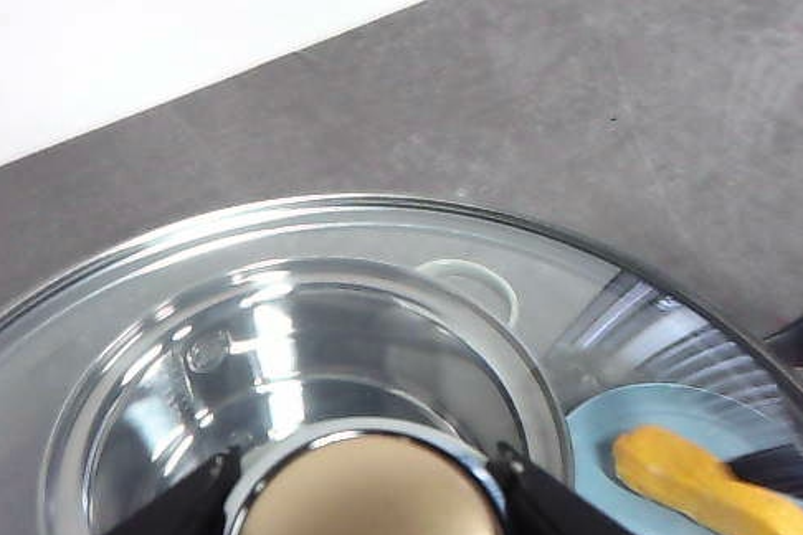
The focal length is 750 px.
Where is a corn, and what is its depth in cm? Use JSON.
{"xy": [724, 497], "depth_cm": 43.9}
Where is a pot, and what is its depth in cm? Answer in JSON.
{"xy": [304, 365], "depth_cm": 19.2}
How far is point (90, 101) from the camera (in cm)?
70.5
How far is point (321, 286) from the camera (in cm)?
18.9
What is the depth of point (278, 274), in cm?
18.8
